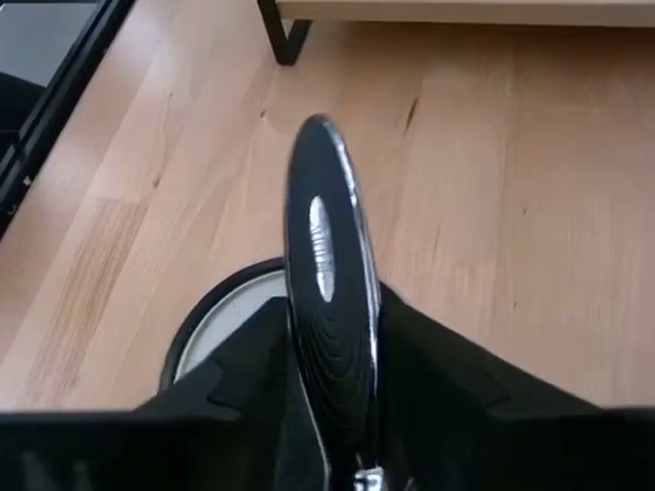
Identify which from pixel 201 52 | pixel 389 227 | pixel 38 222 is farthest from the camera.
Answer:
pixel 201 52

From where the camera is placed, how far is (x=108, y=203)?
0.830 feet

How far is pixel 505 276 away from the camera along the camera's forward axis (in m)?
0.203

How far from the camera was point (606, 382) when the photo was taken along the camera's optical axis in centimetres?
18.0

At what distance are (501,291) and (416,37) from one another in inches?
6.47

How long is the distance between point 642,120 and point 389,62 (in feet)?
0.439

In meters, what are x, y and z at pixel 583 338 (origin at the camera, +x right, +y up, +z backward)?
(0.105, -0.039, -0.187)

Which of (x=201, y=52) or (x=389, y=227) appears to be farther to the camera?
(x=201, y=52)

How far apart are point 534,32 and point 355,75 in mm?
104

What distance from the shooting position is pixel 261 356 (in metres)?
0.071

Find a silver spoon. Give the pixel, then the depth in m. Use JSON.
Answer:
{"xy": [326, 259], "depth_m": 0.098}

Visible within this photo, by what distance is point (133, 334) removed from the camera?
21.6 centimetres

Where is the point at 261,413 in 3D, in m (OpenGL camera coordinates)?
(-0.010, -0.025, -0.064)

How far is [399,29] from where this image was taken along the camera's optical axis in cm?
27.5

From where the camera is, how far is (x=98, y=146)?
10.78 inches

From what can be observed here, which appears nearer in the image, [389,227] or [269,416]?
[269,416]

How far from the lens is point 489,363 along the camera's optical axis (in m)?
0.072

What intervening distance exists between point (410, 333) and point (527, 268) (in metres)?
0.139
